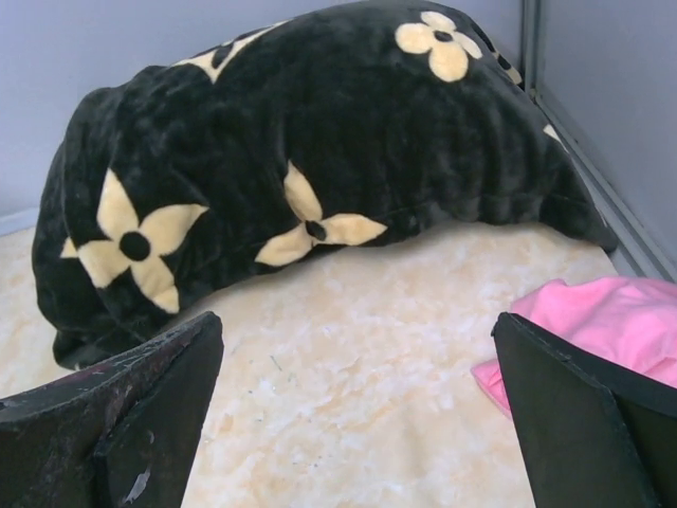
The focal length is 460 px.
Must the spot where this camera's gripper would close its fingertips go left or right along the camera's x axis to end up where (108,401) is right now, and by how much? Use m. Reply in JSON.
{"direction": "left", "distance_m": 0.049}

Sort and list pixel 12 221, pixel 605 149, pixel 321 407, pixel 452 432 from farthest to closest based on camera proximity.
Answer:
pixel 12 221 → pixel 605 149 → pixel 321 407 → pixel 452 432

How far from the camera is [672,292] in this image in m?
0.375

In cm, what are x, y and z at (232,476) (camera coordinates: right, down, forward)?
(-9.9, 20.9, 43.4)

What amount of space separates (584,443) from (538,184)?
1.368 ft

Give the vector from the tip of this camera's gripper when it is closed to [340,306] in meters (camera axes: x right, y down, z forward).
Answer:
(-0.005, 0.038, 0.370)

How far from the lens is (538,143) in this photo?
0.442 m

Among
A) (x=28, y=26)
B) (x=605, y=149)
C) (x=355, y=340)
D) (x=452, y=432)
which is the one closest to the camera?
(x=452, y=432)

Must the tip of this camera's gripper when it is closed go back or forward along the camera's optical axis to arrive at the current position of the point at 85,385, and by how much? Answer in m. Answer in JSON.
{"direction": "back", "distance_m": 0.061}

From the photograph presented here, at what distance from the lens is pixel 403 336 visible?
0.474 metres

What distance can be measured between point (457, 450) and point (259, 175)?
0.323m

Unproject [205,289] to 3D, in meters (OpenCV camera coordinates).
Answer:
(-0.153, 0.041, 0.545)

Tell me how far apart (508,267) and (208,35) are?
50.7cm

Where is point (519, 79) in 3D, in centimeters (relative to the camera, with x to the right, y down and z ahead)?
(28.1, -27.0, 68.8)

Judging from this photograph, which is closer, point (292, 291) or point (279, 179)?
point (279, 179)

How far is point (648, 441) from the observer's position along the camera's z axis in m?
0.066

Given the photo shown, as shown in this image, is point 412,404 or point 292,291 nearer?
point 412,404

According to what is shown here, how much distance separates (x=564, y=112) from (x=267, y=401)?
544 mm

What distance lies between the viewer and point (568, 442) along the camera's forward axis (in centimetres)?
9.2

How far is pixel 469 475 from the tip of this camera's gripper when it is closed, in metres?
0.301

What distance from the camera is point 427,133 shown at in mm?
444

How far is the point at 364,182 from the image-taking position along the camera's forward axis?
470 mm

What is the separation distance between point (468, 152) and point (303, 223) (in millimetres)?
192

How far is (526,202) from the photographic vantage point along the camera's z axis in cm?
47.2

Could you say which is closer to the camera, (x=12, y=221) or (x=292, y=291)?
(x=292, y=291)

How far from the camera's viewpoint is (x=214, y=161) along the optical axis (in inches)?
18.69

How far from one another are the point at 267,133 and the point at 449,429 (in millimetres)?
331
